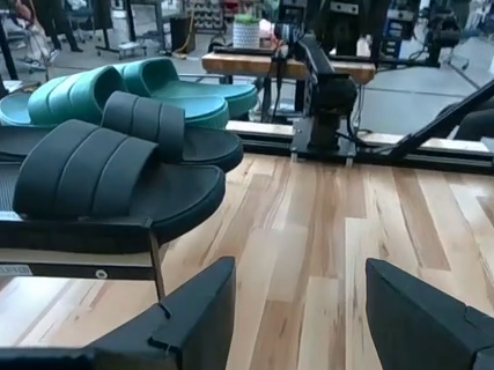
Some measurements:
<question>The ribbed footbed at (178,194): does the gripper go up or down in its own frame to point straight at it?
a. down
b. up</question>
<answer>a.</answer>
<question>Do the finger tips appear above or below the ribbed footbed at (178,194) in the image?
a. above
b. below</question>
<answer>b.</answer>
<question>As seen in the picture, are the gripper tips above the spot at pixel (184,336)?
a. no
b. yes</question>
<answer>b.</answer>
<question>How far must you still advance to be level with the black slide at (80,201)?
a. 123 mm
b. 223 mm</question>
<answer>a.</answer>
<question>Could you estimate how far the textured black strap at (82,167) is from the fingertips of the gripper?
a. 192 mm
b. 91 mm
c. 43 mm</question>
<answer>a.</answer>
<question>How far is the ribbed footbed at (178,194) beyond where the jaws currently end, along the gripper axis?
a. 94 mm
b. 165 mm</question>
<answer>b.</answer>
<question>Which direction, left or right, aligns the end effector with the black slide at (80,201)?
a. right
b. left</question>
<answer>b.</answer>
